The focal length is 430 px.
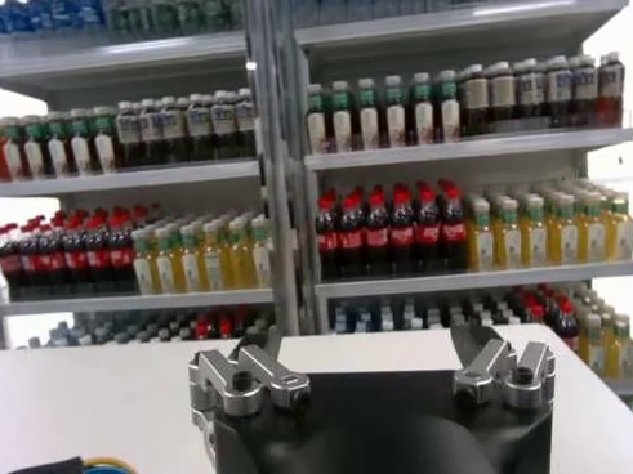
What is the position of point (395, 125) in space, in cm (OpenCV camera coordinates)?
(21.3, -30.0, 114.0)

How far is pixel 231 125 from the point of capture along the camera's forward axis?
1.237 metres

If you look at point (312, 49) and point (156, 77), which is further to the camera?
point (156, 77)

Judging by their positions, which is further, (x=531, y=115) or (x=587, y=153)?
(x=587, y=153)

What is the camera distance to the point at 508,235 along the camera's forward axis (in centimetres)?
109.5

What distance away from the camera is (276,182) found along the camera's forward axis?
1.080 m

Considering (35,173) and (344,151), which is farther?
(35,173)

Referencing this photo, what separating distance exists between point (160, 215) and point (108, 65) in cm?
48.1

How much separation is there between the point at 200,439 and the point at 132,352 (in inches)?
11.87

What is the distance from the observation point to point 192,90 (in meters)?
1.506

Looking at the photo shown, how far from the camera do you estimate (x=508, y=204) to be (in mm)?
1090

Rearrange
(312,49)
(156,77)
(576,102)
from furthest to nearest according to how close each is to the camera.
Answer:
(156,77), (312,49), (576,102)

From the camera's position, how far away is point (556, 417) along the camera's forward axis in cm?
40.7

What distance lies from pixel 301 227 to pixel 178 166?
0.381 m

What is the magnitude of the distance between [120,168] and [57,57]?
0.343m

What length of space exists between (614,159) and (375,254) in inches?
34.91

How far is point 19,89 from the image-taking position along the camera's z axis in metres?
1.517

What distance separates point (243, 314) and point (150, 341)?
0.978ft

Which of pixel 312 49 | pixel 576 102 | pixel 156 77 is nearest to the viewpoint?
pixel 576 102

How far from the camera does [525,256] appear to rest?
3.623ft

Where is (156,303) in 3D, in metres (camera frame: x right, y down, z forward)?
(-0.456, 0.191, 1.275)

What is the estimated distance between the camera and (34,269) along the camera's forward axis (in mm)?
1357

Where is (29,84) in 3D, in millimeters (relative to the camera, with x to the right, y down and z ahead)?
(-934, -499, 1492)
